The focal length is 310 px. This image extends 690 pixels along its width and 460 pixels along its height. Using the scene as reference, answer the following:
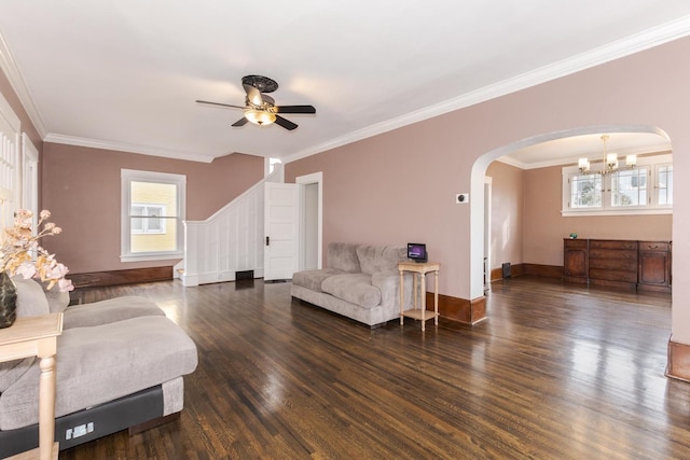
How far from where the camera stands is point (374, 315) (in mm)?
3729

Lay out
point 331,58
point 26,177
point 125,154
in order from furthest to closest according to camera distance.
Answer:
point 125,154
point 26,177
point 331,58

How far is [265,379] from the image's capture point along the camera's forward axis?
8.26 feet

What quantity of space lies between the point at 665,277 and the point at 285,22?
24.1ft

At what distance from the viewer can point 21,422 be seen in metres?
1.53

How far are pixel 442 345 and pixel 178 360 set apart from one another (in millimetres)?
2459

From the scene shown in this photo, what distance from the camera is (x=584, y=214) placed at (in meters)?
6.86

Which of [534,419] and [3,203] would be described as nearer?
[534,419]

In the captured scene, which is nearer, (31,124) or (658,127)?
(658,127)

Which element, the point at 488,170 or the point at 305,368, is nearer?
the point at 305,368

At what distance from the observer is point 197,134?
18.3 feet

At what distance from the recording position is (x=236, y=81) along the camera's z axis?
3.44 m

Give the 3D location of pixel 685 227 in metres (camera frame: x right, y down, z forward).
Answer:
(2.70, -0.02, 2.47)

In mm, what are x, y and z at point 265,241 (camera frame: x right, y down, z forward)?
(-1647, 246, 6469)

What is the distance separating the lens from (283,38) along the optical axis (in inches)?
105

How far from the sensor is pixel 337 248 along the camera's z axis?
5.31 m

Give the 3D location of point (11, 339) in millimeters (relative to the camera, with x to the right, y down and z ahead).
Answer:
(-1476, 486, 1377)

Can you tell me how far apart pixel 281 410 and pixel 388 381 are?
2.82ft

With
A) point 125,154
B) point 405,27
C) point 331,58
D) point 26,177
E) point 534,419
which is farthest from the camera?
point 125,154

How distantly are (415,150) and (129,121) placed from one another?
4.48 metres

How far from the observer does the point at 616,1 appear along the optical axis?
2.23 m

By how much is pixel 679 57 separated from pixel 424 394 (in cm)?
335

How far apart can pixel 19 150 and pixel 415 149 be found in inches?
201
